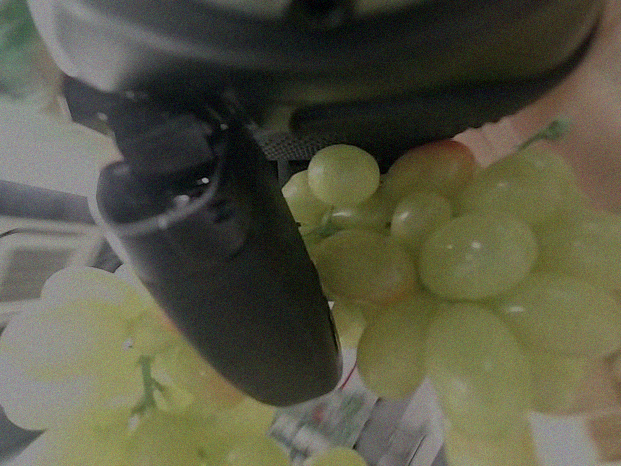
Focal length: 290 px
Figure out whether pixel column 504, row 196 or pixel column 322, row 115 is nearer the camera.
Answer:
Pixel column 322, row 115.
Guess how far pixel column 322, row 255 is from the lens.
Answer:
90 mm.
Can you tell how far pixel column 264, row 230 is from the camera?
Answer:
61 mm.
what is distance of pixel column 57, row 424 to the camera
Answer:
88 mm.
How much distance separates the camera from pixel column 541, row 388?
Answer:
77 mm.
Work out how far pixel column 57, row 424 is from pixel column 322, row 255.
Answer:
97 mm.
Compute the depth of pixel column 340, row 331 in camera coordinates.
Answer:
96 mm.
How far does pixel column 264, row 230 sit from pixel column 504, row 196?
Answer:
70 mm.
